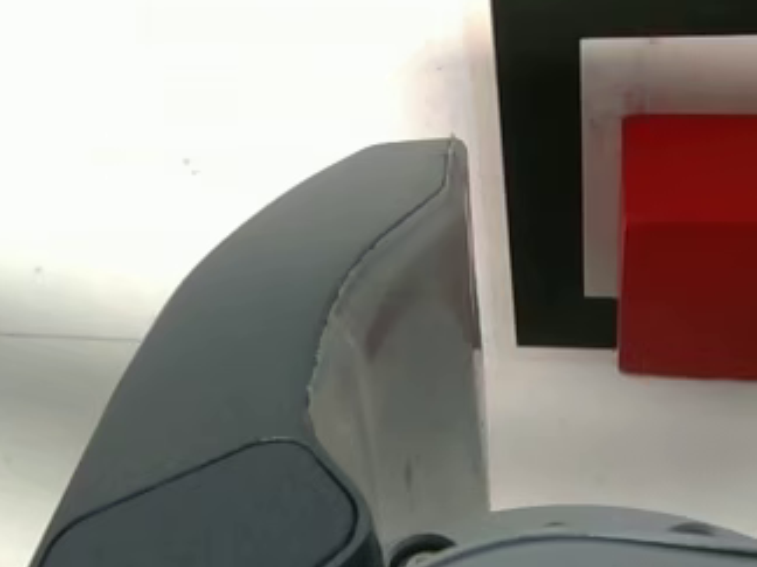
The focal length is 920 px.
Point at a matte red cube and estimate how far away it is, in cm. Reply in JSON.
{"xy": [734, 220], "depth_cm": 16.6}
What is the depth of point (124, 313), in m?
0.259
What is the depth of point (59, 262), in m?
0.250
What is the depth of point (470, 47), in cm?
19.3
